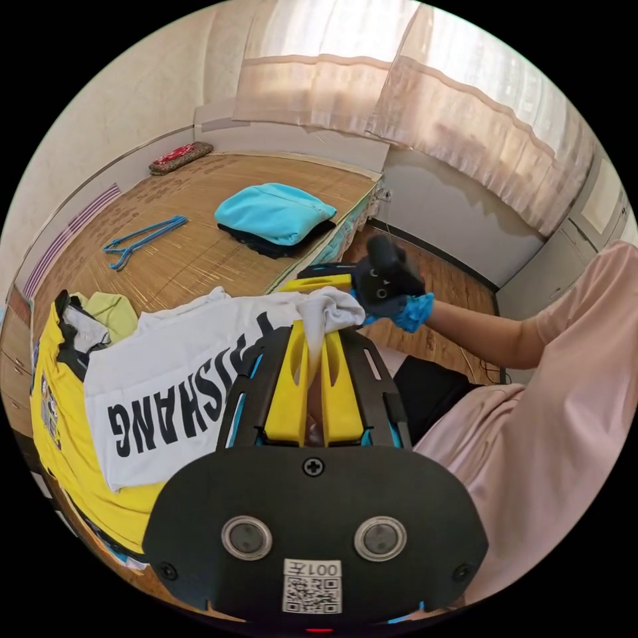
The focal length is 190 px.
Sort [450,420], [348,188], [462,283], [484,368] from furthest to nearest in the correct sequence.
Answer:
[462,283] > [484,368] > [348,188] > [450,420]

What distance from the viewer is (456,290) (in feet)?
4.413

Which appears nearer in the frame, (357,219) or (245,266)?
(245,266)

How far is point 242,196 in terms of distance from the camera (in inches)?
16.06

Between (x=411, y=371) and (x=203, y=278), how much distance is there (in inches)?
20.04

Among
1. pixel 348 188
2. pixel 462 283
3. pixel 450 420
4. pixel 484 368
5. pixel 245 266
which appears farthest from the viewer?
pixel 462 283

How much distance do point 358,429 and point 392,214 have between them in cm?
174.1

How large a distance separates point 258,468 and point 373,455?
3.6 centimetres

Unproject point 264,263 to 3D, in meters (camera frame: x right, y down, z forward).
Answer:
(-0.148, -0.158, 0.465)

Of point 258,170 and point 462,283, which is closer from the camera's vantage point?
point 258,170

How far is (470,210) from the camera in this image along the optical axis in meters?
1.022

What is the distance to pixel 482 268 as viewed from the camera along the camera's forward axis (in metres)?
1.362

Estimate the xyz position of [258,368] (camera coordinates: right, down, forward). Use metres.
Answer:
(-0.030, 0.022, 0.085)

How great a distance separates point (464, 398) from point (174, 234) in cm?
92.3

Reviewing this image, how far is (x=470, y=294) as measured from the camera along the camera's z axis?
1.359 m

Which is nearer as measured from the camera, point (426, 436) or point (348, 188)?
point (426, 436)

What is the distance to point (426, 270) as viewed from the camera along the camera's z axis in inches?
54.75

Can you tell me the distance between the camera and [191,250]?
0.471 metres

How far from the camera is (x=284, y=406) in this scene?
70 millimetres

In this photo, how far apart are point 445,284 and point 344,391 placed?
1.684 meters

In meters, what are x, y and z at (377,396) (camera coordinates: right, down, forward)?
(0.024, 0.031, 0.074)

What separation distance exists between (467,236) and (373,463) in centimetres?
188.9

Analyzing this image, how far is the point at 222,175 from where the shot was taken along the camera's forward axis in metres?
0.804
